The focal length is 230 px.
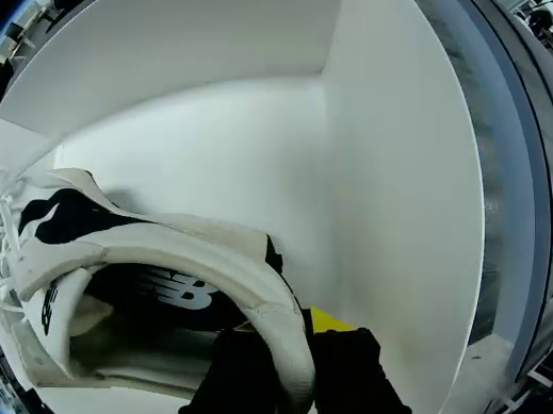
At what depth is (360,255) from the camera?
0.14 meters

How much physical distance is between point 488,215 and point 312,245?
222mm

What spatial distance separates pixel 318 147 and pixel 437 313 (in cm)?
15.7

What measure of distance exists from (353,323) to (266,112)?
19.4 centimetres

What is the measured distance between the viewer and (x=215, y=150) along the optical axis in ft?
0.62

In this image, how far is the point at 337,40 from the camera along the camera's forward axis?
0.429 ft

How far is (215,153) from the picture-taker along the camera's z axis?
0.19 meters

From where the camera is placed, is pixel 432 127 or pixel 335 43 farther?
pixel 335 43

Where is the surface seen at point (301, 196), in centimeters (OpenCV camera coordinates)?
(2.0, -0.9, 18.2)

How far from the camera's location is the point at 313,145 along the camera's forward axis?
0.19m

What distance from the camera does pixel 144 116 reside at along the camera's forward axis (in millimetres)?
196

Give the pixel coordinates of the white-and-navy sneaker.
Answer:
(169, 238)

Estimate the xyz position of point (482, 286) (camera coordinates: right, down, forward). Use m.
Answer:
(0.248, 0.093, 0.174)

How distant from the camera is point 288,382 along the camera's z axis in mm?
62

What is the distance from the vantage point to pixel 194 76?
17.5cm

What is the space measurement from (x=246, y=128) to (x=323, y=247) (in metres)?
0.12

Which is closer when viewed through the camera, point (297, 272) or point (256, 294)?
point (256, 294)
